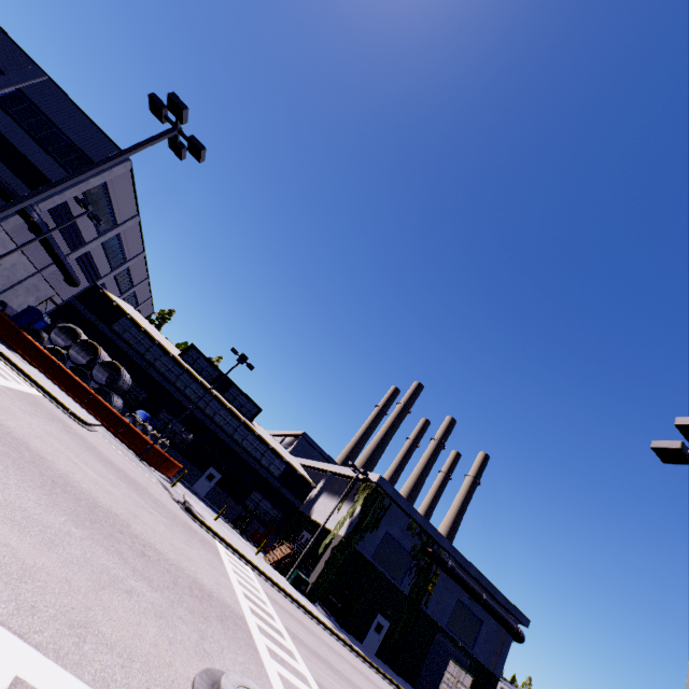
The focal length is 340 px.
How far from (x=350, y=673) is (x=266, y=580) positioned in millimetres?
6789

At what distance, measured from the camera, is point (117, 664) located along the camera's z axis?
16.5ft

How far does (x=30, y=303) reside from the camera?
107 feet

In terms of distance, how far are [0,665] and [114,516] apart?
7742 millimetres

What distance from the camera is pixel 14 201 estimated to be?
31.6ft

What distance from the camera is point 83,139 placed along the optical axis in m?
26.4

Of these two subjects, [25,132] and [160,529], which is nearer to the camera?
[160,529]

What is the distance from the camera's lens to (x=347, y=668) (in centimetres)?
1703

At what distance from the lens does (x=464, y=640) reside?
104 feet

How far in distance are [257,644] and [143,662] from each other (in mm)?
6126

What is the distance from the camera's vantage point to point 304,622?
1870 centimetres

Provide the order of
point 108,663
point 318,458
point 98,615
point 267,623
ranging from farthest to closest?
point 318,458
point 267,623
point 98,615
point 108,663

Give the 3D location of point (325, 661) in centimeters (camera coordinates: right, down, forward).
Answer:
(-81, 1362, 1480)

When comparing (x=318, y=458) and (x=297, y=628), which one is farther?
(x=318, y=458)

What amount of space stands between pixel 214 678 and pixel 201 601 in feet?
12.4

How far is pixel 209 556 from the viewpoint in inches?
605

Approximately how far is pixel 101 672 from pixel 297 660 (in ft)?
32.2

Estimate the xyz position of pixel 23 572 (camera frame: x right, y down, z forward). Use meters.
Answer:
(-4.85, 3.44, 5.20)

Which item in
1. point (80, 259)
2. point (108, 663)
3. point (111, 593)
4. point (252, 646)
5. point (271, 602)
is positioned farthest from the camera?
point (80, 259)

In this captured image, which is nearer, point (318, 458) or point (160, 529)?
point (160, 529)

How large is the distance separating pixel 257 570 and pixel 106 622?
18.1 metres

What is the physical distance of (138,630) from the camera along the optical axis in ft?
20.3

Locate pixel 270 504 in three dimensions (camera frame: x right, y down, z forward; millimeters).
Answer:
(-7566, 16402, 35344)
